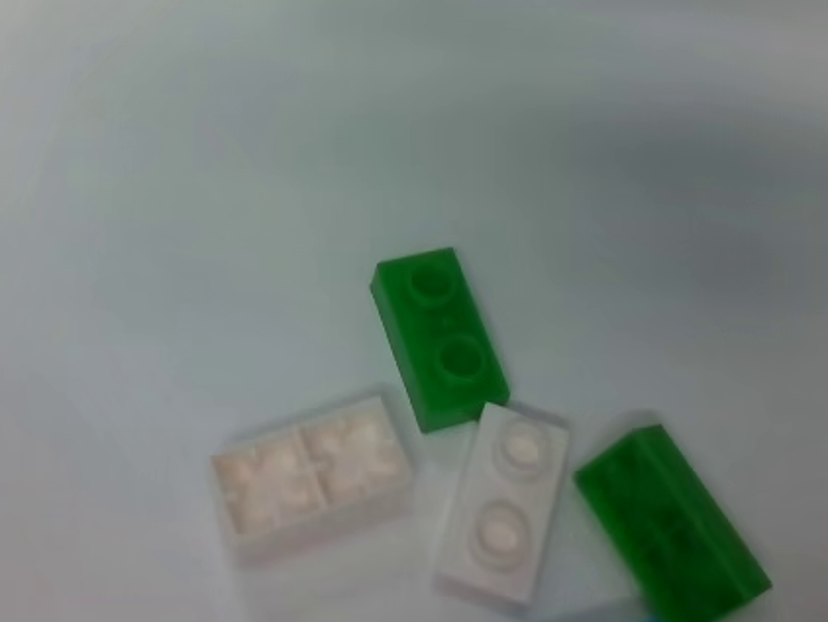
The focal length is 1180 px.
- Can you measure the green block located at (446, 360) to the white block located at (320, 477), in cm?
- around 3.1 cm
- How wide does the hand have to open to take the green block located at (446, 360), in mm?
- around 18 mm
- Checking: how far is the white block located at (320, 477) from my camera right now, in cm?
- around 20.5 cm
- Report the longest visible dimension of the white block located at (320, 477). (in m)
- around 0.034 m
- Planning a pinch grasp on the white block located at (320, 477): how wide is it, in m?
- around 0.020 m
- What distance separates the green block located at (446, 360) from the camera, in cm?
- around 21.5 cm
